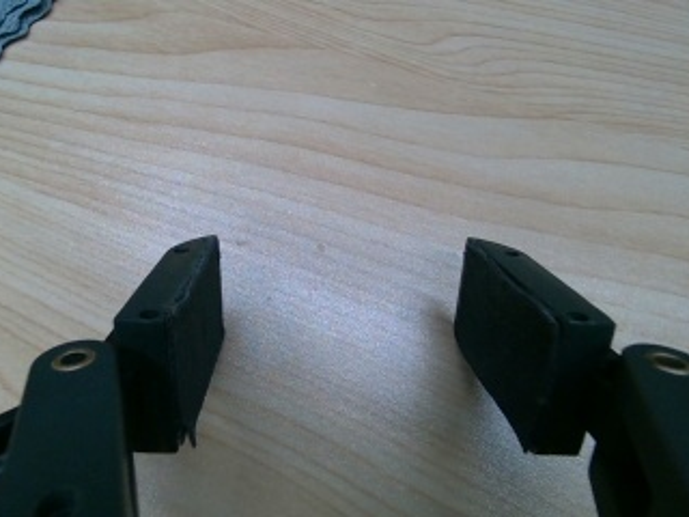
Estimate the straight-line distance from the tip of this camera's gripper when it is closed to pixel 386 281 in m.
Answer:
0.011

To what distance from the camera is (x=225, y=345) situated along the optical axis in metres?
0.103

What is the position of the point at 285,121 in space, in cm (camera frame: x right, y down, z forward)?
(-1.8, -4.1, 13.8)

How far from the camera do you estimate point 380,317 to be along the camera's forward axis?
0.110 meters

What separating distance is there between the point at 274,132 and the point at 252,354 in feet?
0.219

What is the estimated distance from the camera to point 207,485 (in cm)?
8.9

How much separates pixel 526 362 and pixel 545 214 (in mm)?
66

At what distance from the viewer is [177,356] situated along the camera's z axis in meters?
0.065

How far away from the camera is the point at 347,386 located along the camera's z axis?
101mm

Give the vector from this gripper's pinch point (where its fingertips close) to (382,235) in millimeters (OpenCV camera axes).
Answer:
(11, -12, 8)

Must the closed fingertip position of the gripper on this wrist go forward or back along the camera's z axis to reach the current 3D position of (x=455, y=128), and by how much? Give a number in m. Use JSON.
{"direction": "forward", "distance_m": 0.029}

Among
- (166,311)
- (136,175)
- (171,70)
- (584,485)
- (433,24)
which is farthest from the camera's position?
(433,24)

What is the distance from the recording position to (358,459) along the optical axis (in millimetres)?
94

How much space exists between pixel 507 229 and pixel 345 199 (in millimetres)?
42

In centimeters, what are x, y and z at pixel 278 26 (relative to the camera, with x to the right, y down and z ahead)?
(-2.3, -8.0, 16.0)

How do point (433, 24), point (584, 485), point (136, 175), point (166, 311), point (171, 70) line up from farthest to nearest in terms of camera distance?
point (433, 24), point (171, 70), point (136, 175), point (584, 485), point (166, 311)

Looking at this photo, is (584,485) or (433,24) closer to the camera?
(584,485)

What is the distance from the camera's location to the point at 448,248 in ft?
0.396

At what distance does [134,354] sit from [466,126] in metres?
0.115

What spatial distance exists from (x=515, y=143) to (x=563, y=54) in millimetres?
47

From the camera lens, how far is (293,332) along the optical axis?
106 mm

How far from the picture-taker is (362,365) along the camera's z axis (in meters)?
0.104

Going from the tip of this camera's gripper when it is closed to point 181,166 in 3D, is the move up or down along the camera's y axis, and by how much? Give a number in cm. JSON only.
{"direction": "up", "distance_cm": 3.2}

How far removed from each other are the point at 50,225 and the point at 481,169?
0.384 feet

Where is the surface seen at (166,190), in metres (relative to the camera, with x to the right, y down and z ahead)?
(-0.048, -0.018, 0.123)

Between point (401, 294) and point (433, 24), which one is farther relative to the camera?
point (433, 24)

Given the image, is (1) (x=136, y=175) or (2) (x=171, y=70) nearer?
(1) (x=136, y=175)
